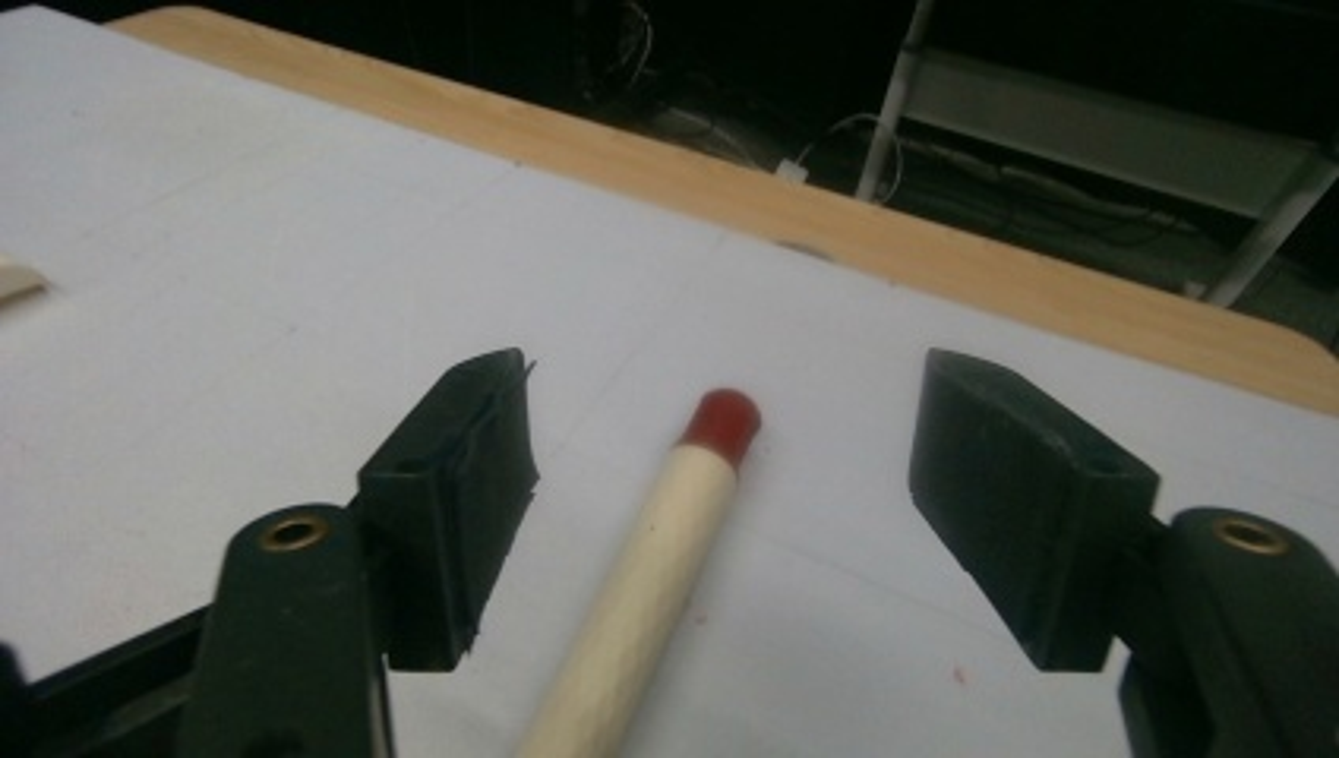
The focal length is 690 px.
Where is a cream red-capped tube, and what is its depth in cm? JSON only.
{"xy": [582, 718], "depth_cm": 15.4}
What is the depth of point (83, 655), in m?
0.17
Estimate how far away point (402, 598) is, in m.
0.07
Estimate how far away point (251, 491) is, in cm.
21.0
